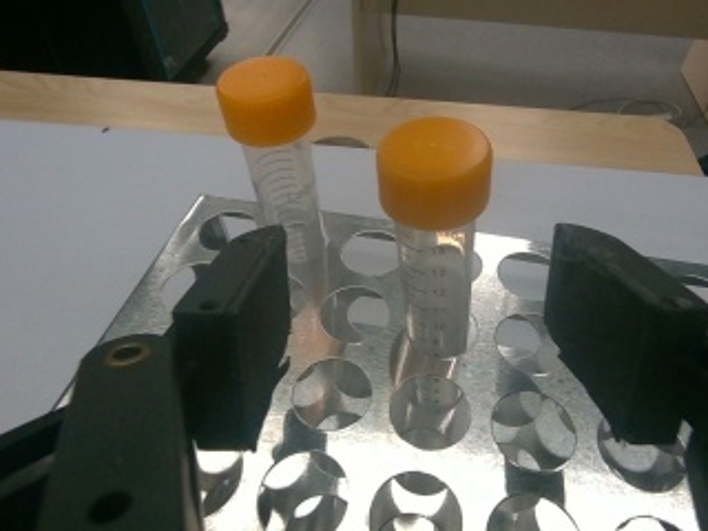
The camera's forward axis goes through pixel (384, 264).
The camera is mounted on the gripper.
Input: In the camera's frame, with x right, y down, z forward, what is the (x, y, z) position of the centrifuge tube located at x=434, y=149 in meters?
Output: (0.009, -0.020, 0.085)
